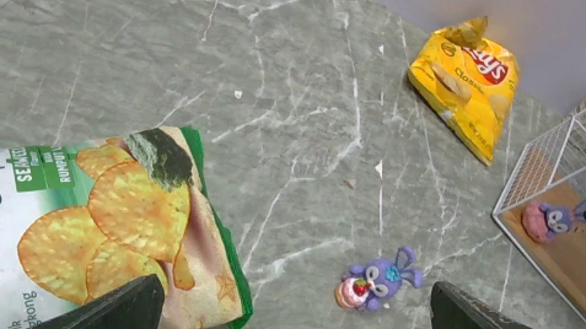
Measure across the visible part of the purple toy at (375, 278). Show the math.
True size ≈ 3.6 cm
Opposite edges: (370, 262), (384, 300)
Size in the image = √((384 − 370)² + (300 − 262)²) = 40 px
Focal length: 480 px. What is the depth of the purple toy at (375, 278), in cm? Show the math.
Depth = focal length × true size ÷ size in the image = 480 × 3.6 ÷ 40 = 43.2 cm
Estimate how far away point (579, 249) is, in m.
0.680
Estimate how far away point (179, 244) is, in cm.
29.6
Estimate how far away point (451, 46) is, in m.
0.671
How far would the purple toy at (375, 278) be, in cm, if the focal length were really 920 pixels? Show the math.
Depth = focal length × true size ÷ size in the image = 920 × 3.6 ÷ 40 = 82.8 cm
